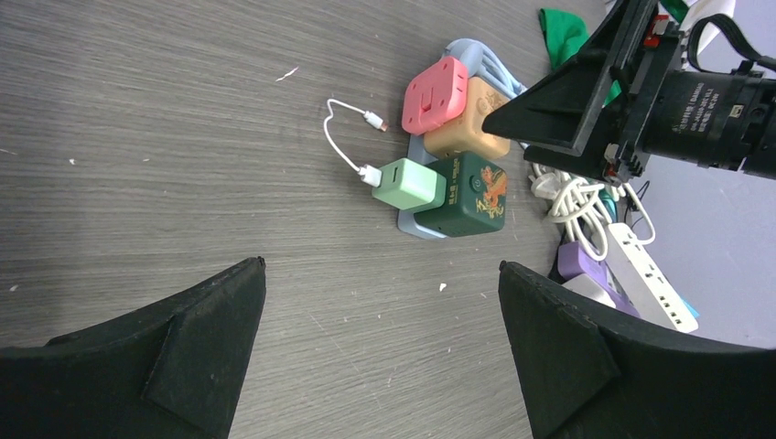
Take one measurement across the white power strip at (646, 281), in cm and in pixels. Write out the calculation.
Actual span ≈ 5.3 cm
Edges: (628, 294), (660, 271)
Apparent span = √((660 - 628)² + (294 - 271)²) = 39 px
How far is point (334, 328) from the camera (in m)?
0.315
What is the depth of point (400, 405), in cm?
34.7
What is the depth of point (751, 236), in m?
0.623
